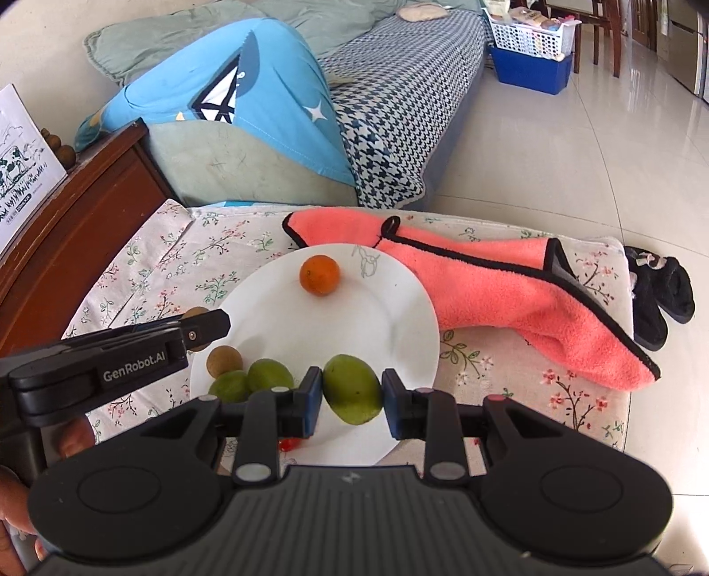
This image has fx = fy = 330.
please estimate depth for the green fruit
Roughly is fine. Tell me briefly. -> Roughly 130 mm from the viewpoint.
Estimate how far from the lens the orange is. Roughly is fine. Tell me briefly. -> It's 256 mm away.
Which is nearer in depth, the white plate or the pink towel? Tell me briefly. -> The pink towel is in front.
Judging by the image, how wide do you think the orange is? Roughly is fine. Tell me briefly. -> roughly 34 mm
